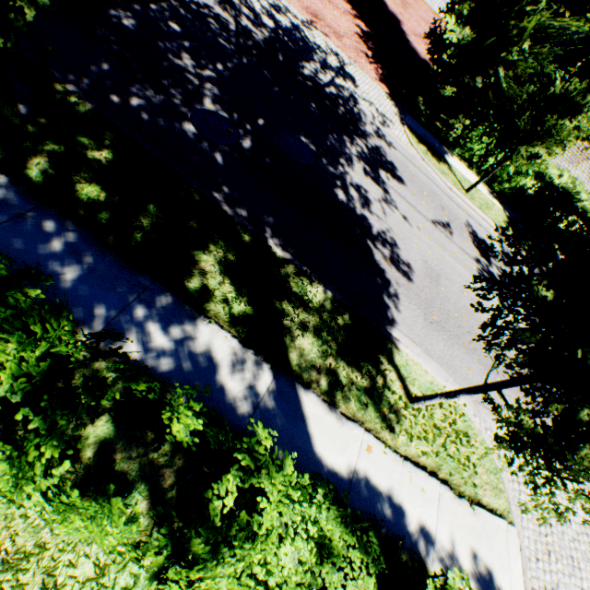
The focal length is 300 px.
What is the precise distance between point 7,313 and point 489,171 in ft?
47.1

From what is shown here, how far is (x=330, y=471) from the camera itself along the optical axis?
13.9ft

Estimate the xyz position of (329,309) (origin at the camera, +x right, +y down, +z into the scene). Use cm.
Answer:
(66, 27, 565)

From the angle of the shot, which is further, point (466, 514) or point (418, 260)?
point (418, 260)

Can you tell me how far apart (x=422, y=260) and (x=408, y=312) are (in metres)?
2.15

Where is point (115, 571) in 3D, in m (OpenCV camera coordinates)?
(-1.75, 2.69, 2.87)

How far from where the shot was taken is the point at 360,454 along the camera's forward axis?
4578 millimetres

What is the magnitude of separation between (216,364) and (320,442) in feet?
6.28

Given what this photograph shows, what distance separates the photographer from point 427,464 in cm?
508

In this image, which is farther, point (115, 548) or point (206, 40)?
point (206, 40)

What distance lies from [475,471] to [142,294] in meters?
6.55

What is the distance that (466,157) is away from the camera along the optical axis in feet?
44.5

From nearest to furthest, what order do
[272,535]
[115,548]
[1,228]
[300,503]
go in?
[115,548] → [272,535] → [300,503] → [1,228]

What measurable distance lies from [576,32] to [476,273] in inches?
1054

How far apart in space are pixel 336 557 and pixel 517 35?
16.8m

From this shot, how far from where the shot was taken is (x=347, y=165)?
8750mm

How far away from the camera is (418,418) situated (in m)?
5.36

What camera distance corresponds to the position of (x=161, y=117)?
6.02 m

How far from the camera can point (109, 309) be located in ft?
12.5

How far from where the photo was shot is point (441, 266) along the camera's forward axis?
8.67 meters

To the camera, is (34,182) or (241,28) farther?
(241,28)

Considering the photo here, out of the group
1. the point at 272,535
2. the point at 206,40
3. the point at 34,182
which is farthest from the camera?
the point at 206,40

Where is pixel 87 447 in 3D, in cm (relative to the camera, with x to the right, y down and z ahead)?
(-224, 165, 318)
